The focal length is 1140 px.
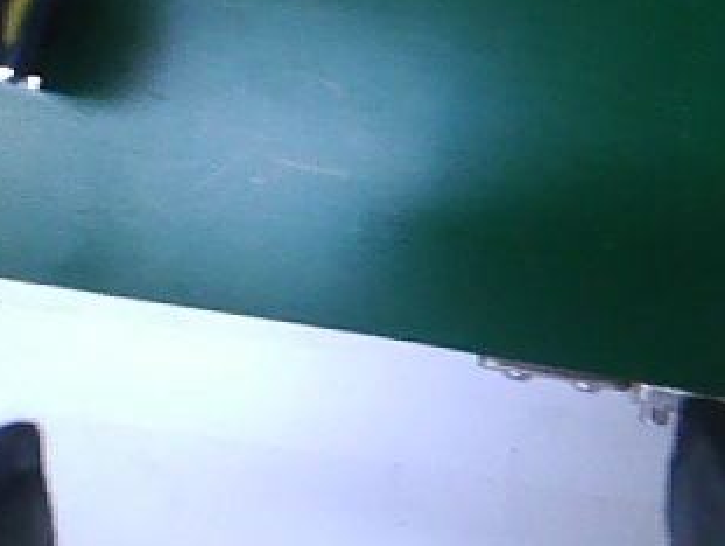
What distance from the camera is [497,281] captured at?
252 mm

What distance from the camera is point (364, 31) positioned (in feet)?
0.822

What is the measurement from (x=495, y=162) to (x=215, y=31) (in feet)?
0.225

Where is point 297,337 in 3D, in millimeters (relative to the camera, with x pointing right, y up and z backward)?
(-19, -18, -328)

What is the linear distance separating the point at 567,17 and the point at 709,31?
0.030m

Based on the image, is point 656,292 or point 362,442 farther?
point 362,442

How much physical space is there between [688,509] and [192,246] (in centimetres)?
16.1

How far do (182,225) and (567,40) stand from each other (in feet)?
0.309

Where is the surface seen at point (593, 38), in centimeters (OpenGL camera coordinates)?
(5.0, 5.1, -24.7)

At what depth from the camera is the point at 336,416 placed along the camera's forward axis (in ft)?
1.078

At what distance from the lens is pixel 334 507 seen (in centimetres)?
33.0

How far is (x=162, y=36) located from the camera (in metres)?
0.254

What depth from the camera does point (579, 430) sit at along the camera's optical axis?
0.324m

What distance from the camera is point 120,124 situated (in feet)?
0.839

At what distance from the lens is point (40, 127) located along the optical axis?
10.11 inches

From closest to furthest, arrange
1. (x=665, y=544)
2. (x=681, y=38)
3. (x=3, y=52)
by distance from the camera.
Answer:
(x=3, y=52) → (x=681, y=38) → (x=665, y=544)

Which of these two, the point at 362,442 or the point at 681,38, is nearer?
the point at 681,38

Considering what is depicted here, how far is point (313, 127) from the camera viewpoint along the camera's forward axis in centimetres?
25.3

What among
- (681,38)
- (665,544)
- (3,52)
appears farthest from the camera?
(665,544)

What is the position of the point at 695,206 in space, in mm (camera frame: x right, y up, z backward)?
(72, 14, -248)

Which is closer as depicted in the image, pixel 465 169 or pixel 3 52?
pixel 3 52

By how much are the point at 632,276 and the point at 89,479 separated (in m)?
0.171
